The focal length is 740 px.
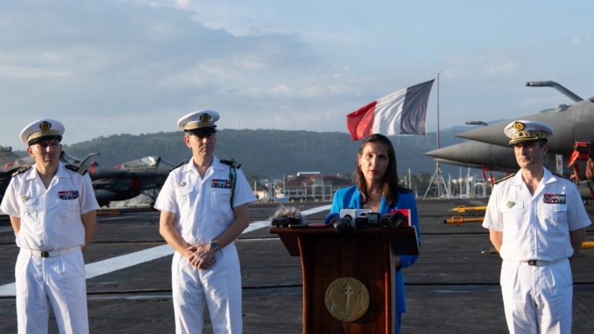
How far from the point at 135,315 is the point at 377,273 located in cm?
438

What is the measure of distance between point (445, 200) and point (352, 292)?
41969mm

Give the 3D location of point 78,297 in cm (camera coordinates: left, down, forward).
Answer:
(155, 93, 528)

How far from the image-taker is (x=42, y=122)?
5.49 metres

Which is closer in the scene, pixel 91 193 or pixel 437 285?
pixel 91 193

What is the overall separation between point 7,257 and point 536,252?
12.3m

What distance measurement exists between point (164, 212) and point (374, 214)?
1708mm

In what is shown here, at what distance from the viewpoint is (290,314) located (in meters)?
7.75

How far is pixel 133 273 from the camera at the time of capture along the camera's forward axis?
11625mm

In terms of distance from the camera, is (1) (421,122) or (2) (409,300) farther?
(1) (421,122)

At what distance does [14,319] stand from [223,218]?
388 centimetres

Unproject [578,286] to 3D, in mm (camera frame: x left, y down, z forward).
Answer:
(-3546, 1505, 9375)

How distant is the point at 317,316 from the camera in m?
4.27

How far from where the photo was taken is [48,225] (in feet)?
17.6

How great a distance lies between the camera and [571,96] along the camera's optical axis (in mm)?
22406

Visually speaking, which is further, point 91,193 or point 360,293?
point 91,193

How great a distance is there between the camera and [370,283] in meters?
4.21

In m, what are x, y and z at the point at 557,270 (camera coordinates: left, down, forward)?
(-1.55, 0.62, 4.45)

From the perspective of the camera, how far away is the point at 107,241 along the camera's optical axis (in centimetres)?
1777

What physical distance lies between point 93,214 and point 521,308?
125 inches

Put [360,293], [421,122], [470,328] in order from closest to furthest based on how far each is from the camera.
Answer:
[360,293], [470,328], [421,122]

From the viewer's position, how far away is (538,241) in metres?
4.48

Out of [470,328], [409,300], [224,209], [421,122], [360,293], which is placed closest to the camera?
[360,293]
